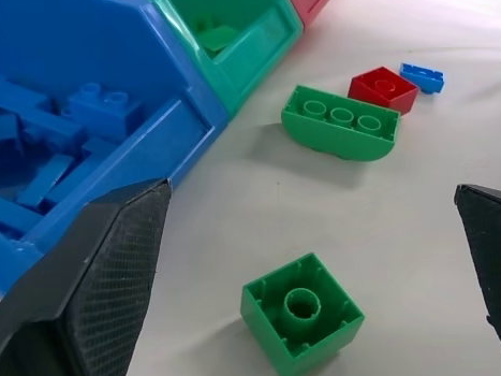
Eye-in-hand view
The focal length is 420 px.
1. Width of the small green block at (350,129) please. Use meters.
Approx. 0.034 m
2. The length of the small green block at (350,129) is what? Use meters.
Approx. 0.061 m
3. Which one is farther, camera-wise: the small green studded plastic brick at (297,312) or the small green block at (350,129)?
The small green block
